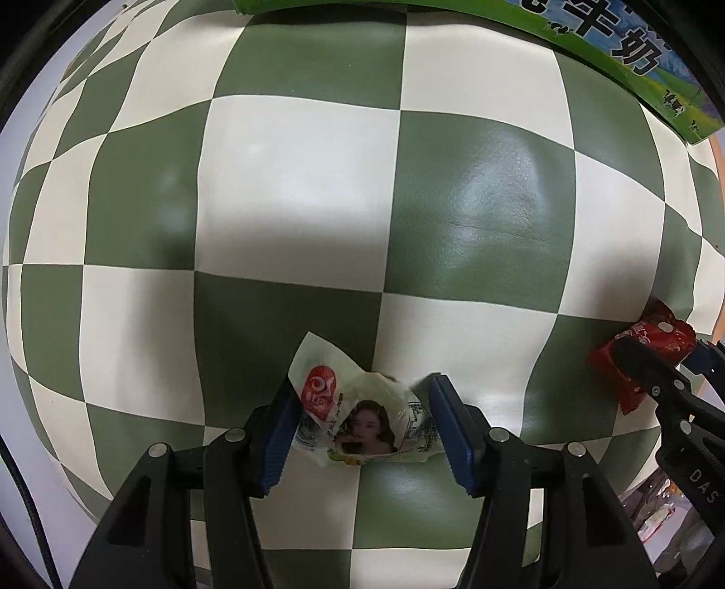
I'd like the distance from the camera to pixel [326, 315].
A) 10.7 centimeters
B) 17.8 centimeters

A)

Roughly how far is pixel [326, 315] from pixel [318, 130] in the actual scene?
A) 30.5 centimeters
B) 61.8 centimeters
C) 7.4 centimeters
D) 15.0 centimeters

C)

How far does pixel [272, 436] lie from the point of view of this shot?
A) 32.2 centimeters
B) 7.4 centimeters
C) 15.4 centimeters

B)

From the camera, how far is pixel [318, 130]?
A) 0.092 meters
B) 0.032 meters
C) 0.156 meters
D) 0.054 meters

A)

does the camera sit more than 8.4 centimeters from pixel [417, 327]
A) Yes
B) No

A)

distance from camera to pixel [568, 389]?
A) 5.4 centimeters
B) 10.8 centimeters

B)

